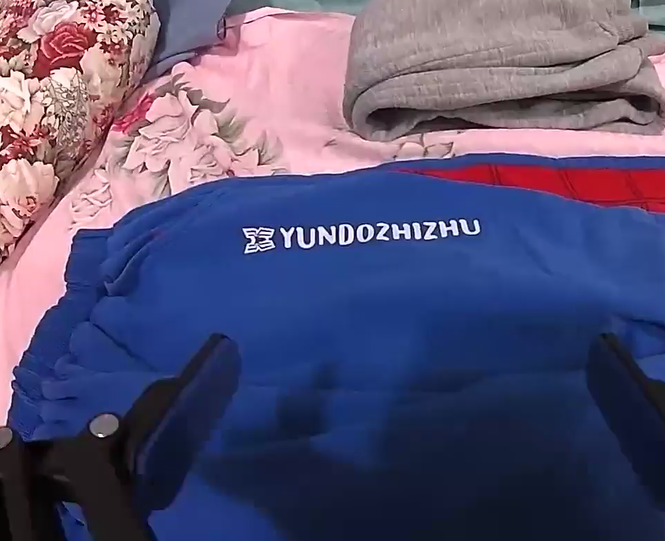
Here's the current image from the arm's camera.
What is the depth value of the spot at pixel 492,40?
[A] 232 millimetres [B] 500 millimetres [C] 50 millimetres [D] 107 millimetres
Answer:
[A]
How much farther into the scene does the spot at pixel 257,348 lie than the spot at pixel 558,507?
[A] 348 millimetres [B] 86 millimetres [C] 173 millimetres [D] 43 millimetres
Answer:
[B]
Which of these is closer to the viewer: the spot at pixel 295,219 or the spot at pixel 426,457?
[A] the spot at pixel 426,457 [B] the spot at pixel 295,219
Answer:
[A]
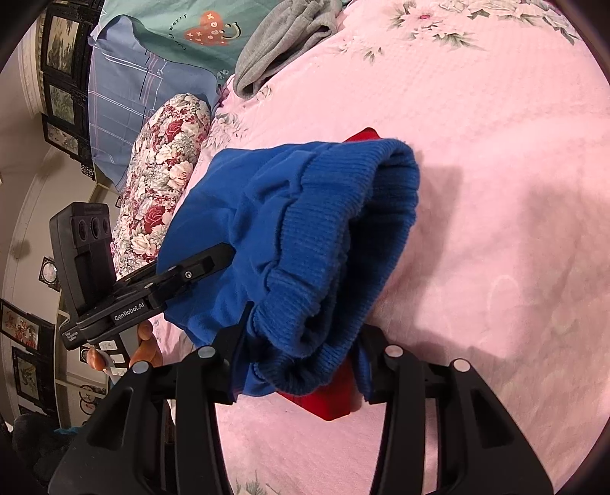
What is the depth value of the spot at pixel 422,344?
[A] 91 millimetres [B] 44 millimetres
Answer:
[A]
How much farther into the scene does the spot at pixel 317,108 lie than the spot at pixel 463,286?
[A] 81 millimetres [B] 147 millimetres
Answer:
[B]
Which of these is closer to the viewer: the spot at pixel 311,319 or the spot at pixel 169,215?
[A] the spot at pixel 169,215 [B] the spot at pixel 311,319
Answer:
[B]
